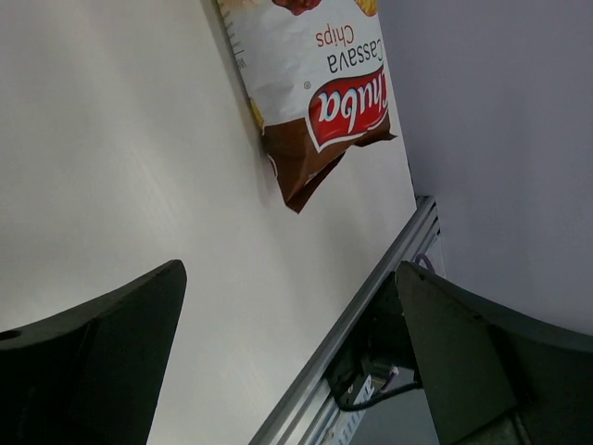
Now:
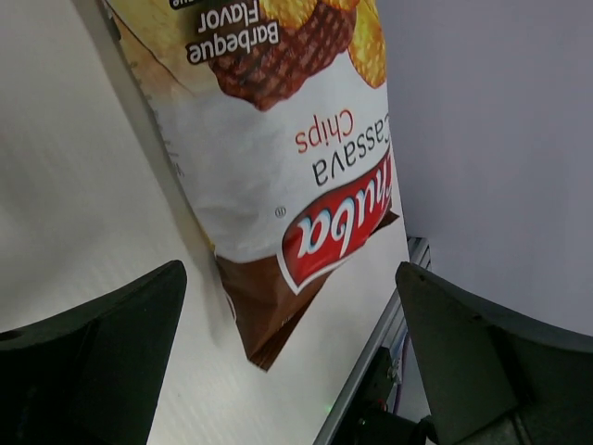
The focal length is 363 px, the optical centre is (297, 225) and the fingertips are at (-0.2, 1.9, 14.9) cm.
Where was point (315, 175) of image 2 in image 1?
[329, 64]
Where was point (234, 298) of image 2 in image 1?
[276, 159]
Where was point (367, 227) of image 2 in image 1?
[367, 118]
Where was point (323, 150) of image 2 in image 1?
[334, 49]
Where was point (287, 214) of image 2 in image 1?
[311, 87]
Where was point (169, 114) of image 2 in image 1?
[240, 19]
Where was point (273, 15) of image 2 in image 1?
out of view
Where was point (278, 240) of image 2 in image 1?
[306, 107]
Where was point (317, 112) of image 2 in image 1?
[329, 22]
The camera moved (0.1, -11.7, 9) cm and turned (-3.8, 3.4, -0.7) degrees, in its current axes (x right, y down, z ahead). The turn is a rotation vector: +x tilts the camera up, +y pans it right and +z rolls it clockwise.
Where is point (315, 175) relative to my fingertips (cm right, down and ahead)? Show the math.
Same point in image 1: (329, 64)
Lens distortion: small
With the camera's turn undone = (329, 64) rotated by (3.8, -3.4, 0.7) degrees = (310, 35)
Parallax in y = 35 - 175 = -140 px
Pixels from centre = 35 - 225 = -190 px
Depth = (focal length × move down - pixels from centre × move ahead) / parallax = (363 × (-11.7) - (-190) × 9) / (-140) = (-4247.1 - (-1710)) / (-140) = -2537.1 / (-140) = 18.1 cm
Right of the camera = (x - centre x) × depth / focal length = (315 - 297) × 18.1 / 363 = 0.9 cm
Down from the camera = (y - centre y) × depth / focal length = (175 - 225) × 18.1 / 363 = -2.5 cm
Offset = (right, down, depth) - fingertips = (0.9, -2.5, 18.1) - (-0.2, 1.9, 14.9) = (1.1, -4.4, 3.2) cm
Between the fingers? no
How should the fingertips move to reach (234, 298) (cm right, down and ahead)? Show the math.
Same point in image 1: (276, 159)
Lens distortion: small
With the camera's turn undone = (276, 159) rotated by (3.8, -3.4, 0.7) degrees = (255, 133)
Parallax in y = 133 - 298 = -165 px
Pixels from centre = 133 - 225 = -92 px
Depth = (focal length × move down - pixels from centre × move ahead) / parallax = (363 × (-11.7) - (-92) × 9) / (-165) = (-4247.1 - (-828)) / (-165) = -3419.1 / (-165) = 20.7 cm
Right of the camera = (x - centre x) × depth / focal length = (234 - 297) × 20.7 / 363 = -3.6 cm
Down from the camera = (y - centre y) × depth / focal length = (298 - 225) × 20.7 / 363 = 4.2 cm
Offset = (right, down, depth) - fingertips = (-3.6, 4.2, 20.7) - (-0.2, 1.9, 14.9) = (-3.4, 2.3, 5.8) cm
Between the fingers? no
